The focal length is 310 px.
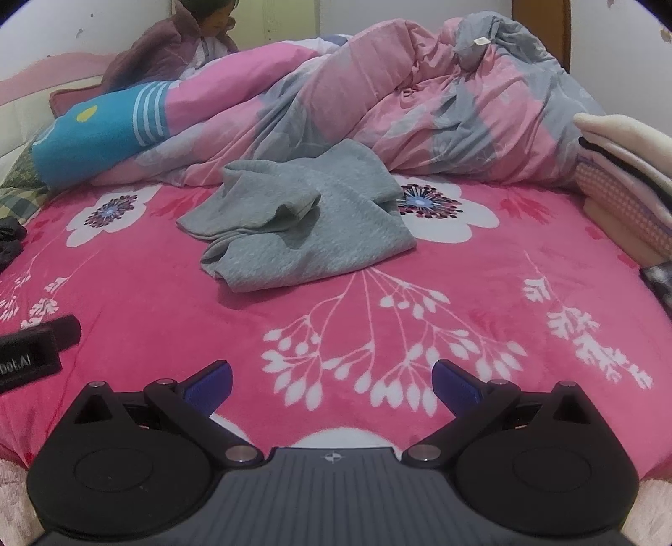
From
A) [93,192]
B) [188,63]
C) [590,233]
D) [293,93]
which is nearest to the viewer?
[590,233]

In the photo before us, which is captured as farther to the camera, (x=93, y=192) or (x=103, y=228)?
(x=93, y=192)

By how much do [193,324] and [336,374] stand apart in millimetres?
141

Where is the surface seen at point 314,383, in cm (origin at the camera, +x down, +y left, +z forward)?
(6.8, 1.4, 22.1)

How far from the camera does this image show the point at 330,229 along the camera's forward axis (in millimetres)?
330

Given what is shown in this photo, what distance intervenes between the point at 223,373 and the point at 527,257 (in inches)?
14.88

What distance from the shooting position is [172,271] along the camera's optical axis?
338 millimetres

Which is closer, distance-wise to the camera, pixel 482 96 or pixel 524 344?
pixel 524 344

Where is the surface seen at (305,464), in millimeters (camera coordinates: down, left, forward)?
(35, 6, 56)

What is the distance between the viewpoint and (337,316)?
27.6 centimetres

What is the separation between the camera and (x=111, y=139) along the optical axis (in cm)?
49.5

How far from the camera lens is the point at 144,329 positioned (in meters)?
0.261

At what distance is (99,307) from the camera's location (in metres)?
0.284

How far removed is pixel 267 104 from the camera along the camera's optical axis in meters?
0.550

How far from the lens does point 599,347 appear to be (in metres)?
0.220

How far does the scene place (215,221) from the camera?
1.274ft

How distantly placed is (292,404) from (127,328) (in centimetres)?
18.8

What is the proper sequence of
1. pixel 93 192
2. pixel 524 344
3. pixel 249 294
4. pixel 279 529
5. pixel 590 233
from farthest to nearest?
pixel 93 192
pixel 590 233
pixel 249 294
pixel 524 344
pixel 279 529

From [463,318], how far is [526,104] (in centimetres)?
53.4

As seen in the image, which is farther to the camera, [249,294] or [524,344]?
[249,294]

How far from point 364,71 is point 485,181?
322 mm

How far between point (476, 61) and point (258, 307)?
697 millimetres

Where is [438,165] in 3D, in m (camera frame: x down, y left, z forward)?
(-0.229, -0.193, 0.524)
